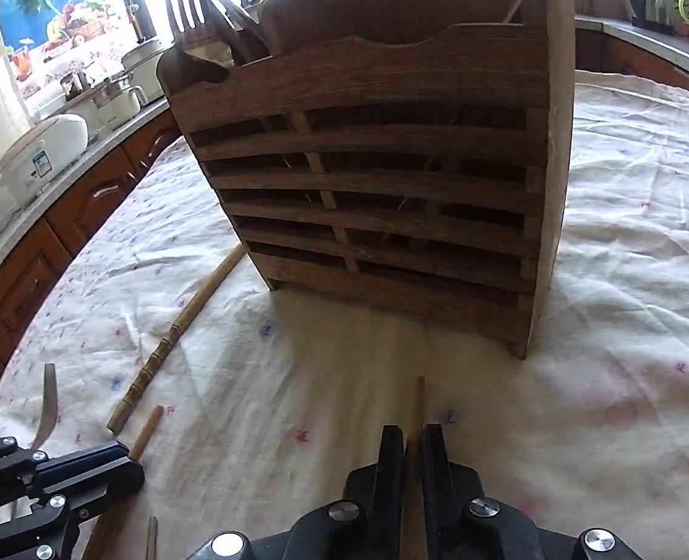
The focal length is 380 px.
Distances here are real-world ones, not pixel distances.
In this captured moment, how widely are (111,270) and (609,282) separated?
1.148ft

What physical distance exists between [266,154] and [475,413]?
0.366 feet

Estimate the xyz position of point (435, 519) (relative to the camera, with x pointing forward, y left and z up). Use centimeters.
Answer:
(6.9, -1.9, -5.2)

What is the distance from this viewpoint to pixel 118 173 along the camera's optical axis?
94.0 centimetres

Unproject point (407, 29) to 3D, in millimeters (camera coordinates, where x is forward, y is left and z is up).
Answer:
(78, -12, 63)

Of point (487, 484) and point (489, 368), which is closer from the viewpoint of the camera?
point (487, 484)

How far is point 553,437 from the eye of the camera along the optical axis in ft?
0.318

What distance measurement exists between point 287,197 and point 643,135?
284mm

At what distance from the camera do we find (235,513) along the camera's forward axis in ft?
0.359

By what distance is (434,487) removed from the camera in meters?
0.079

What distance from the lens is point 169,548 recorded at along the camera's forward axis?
0.104 metres

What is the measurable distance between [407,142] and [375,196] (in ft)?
0.087

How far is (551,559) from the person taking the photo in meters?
0.051

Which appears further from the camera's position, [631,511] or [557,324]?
[557,324]

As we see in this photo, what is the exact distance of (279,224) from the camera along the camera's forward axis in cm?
15.4

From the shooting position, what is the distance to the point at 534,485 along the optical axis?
8.8cm

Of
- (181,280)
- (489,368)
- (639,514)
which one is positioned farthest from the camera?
(181,280)
